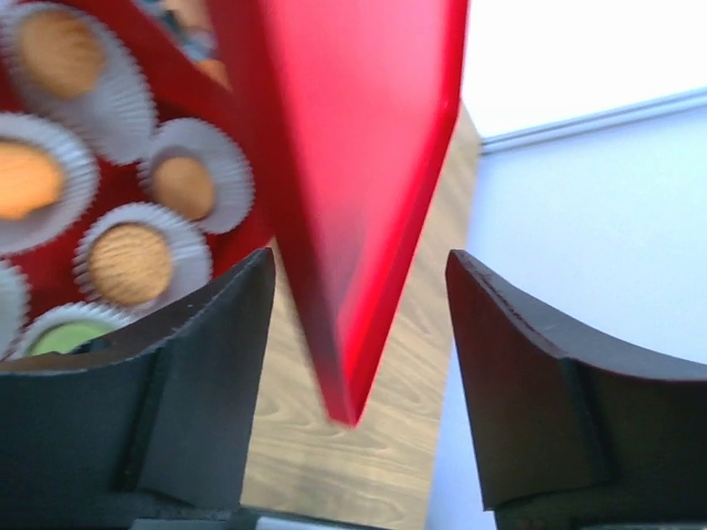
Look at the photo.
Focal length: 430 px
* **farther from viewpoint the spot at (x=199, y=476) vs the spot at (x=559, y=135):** The spot at (x=559, y=135).
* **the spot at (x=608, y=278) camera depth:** 71.2 centimeters.
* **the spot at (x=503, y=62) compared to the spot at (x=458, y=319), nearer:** The spot at (x=458, y=319).
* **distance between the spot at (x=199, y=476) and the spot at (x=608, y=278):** 77.3 centimeters.
